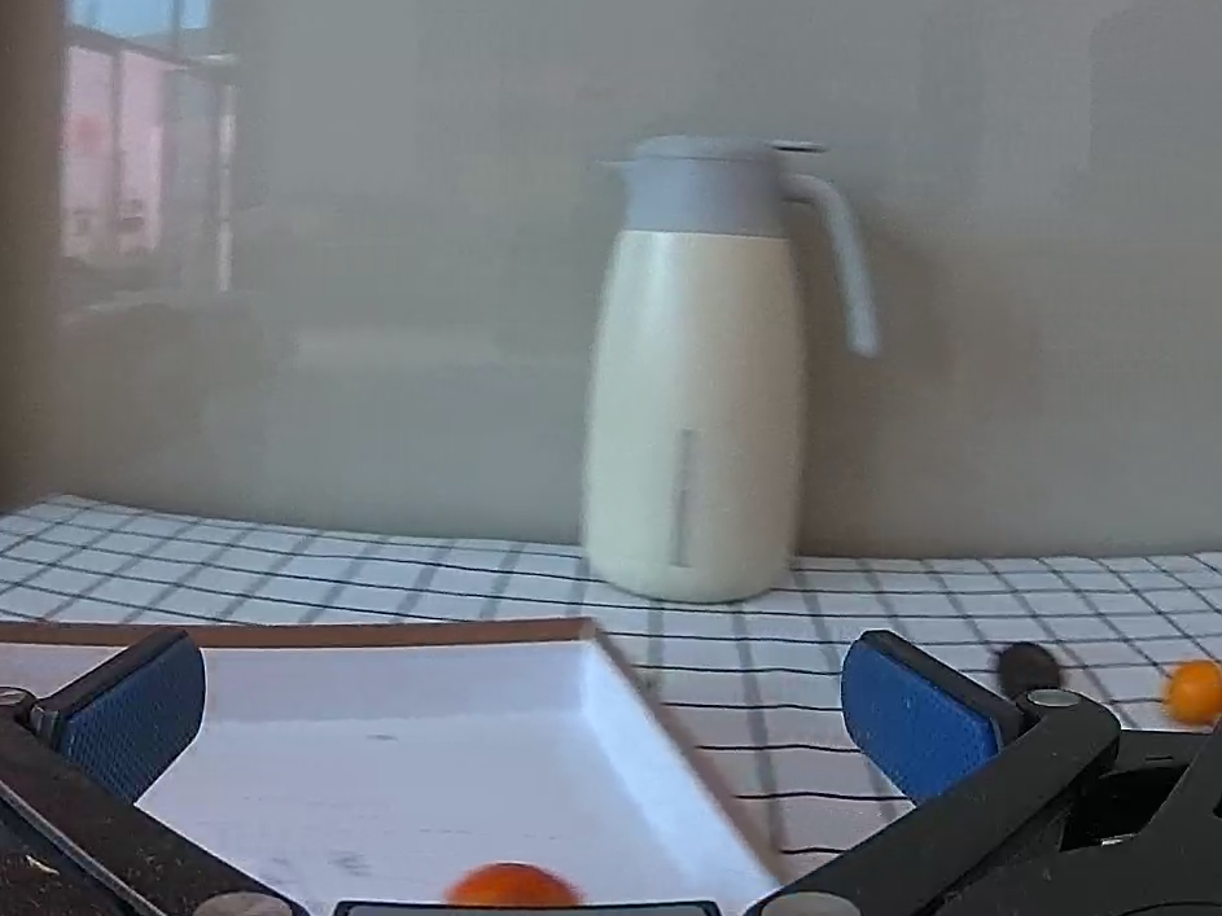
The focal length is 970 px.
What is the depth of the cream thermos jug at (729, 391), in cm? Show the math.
Physical span ~ 26.9 cm
Edge pixels: (703, 602), (761, 142)
Span in pixels = sqrt((761 - 703)**2 + (602 - 142)**2) = 464 px
Distance = focal length * physical span / span in pixels = 970 * 26.9 / 464 = 56.2 cm
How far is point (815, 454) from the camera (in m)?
0.651
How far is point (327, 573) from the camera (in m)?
0.591
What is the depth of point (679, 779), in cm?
30.8
